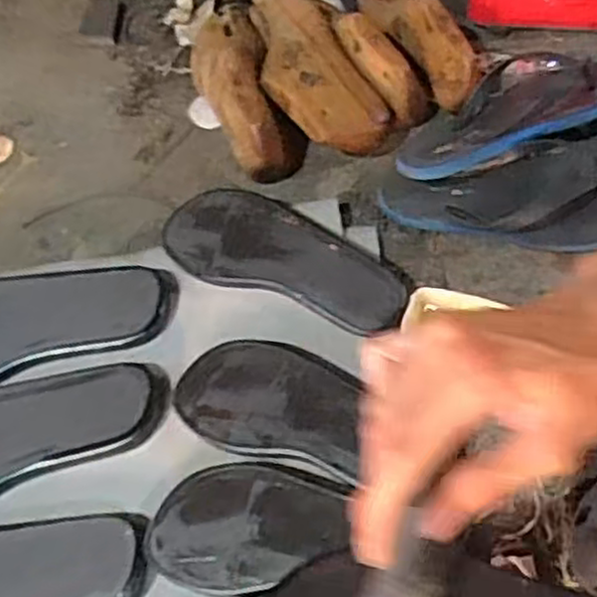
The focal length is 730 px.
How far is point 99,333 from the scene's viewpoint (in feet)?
2.211

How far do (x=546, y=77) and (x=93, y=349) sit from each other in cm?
51.3

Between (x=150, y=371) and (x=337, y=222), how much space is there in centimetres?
20.9

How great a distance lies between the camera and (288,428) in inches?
23.07

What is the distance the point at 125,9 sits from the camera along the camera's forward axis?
35.82 inches

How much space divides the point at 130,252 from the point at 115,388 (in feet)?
0.505

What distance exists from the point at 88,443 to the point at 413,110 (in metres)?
0.423

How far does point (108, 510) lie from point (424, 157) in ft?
1.312

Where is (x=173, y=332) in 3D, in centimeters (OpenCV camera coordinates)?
(-10.2, 2.7, 68.1)

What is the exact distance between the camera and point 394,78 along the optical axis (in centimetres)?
70.1

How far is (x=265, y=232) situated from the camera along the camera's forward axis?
0.673 metres

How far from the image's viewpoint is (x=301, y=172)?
74.9 cm

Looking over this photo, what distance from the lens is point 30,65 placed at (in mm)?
895

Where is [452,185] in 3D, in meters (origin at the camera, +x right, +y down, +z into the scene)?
(0.154, -0.112, 0.689)

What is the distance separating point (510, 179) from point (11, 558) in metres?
0.513

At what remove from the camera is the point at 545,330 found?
0.314 metres

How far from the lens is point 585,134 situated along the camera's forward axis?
682mm

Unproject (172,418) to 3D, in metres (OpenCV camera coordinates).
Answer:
(-0.093, 0.094, 0.620)
